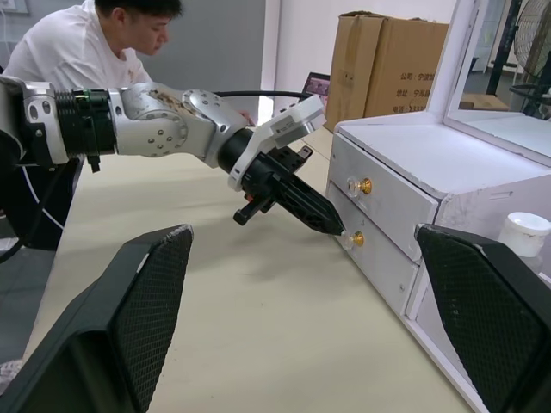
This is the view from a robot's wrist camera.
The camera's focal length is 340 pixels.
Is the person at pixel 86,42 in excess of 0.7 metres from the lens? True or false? True
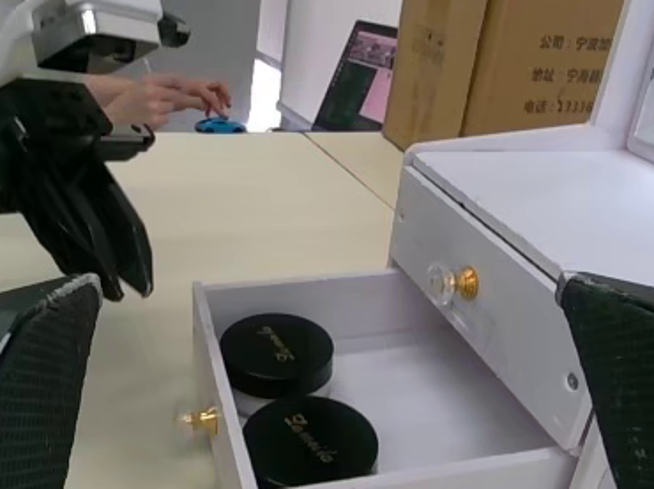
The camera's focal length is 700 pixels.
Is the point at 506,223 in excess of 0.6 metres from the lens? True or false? False
